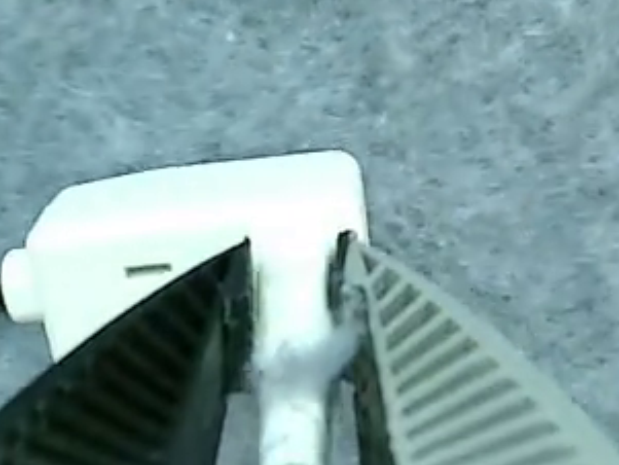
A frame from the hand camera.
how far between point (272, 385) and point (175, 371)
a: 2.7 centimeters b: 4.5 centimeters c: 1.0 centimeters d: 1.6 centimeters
a: 2.7 centimeters
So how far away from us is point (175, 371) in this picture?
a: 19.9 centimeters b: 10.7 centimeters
b: 10.7 centimeters
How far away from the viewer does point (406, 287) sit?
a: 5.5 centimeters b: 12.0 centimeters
b: 12.0 centimeters
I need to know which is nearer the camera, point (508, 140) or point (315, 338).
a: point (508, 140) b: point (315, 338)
b: point (315, 338)
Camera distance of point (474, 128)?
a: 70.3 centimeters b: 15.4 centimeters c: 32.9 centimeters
b: 15.4 centimeters
